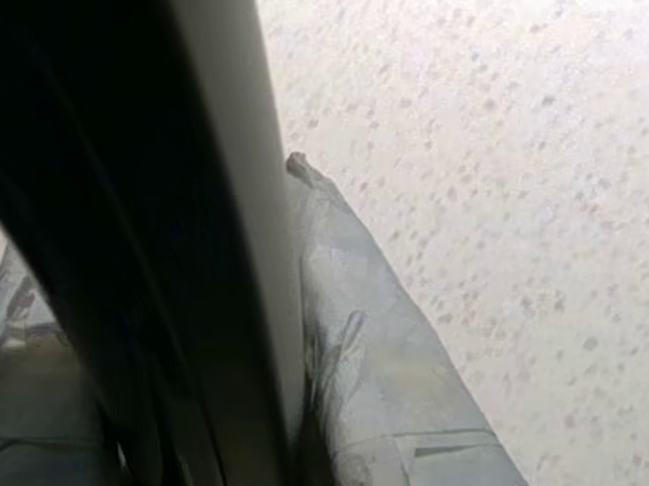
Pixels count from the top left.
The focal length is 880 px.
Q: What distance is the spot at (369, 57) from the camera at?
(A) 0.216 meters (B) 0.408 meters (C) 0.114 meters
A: (B)
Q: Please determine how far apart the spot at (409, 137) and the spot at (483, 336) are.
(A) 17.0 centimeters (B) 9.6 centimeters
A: (B)
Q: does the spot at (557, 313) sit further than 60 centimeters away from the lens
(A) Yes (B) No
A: (B)
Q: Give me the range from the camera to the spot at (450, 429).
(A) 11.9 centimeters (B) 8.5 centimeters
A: (B)
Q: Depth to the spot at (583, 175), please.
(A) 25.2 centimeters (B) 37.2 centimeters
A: (B)
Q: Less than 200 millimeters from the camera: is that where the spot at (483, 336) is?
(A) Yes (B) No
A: (B)
